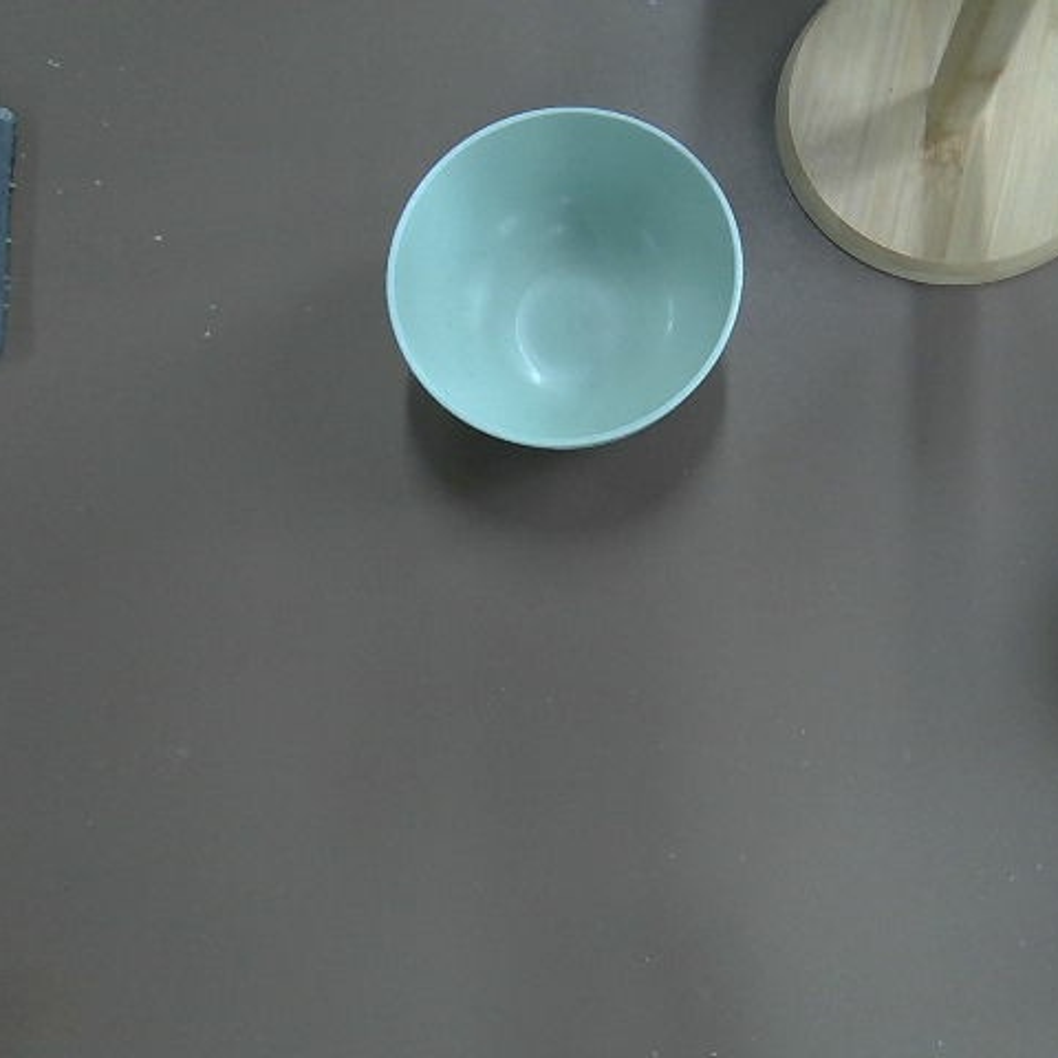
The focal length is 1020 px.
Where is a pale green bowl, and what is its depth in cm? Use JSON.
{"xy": [567, 270], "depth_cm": 43.2}
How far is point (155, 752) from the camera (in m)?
0.422
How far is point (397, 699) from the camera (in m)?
0.419
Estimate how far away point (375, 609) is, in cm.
42.5
